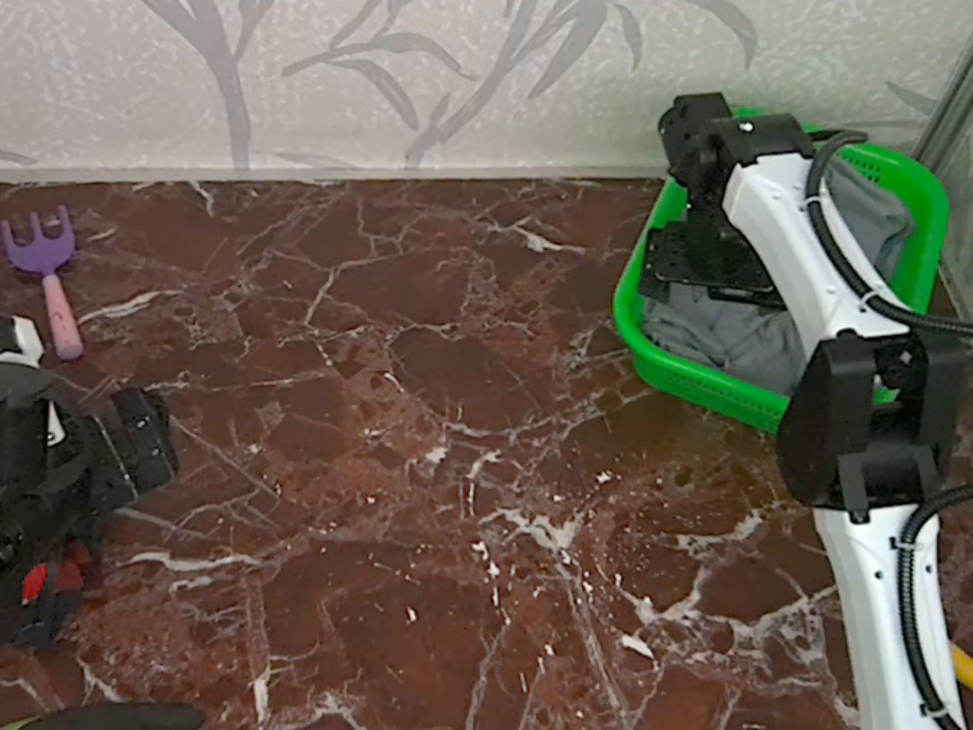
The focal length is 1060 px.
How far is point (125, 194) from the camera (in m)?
1.244
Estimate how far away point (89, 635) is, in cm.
90.3
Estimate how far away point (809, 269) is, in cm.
73.1
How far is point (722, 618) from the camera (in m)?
0.914
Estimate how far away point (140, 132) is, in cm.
124.9
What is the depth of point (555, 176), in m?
1.262
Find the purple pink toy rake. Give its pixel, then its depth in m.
(45, 250), 1.170 m
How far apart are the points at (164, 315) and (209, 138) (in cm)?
24.4
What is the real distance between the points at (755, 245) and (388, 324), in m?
0.426
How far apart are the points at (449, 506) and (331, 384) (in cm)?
17.5
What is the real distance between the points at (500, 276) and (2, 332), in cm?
61.2
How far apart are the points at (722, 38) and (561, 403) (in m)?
0.441
